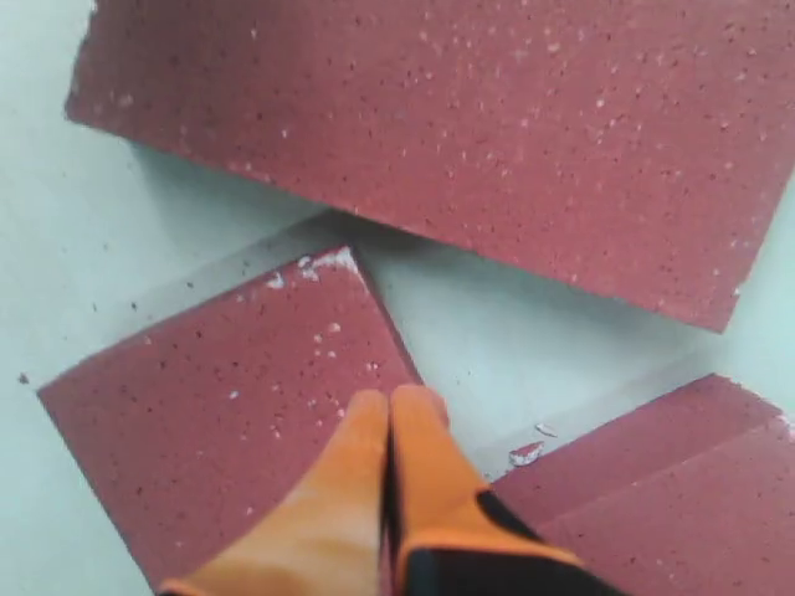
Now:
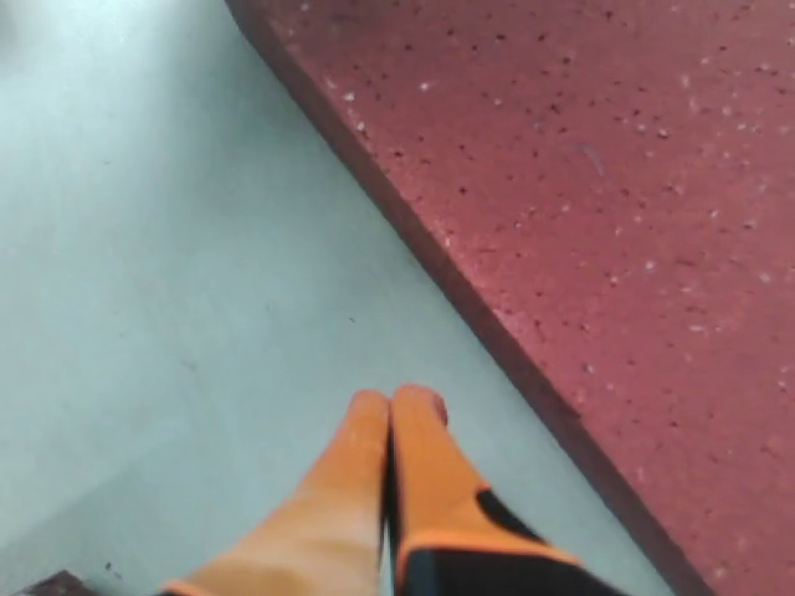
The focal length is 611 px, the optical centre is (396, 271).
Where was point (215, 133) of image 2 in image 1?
out of view
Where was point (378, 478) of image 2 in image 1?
on the gripper
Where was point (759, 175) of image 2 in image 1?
out of view
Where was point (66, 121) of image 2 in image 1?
out of view
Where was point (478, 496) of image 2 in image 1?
on the gripper
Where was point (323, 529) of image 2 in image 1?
on the gripper
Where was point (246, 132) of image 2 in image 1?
out of view
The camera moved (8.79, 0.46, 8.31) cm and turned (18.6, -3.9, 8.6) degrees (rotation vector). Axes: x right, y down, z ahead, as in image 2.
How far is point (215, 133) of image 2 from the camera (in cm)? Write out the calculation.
Match in image 1: out of view, so can't triangulate
Estimated depth: about 18.2 cm
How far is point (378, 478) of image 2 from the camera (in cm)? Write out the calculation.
Match in image 1: it moves with the camera, so can't triangulate
Estimated depth: about 8.5 cm
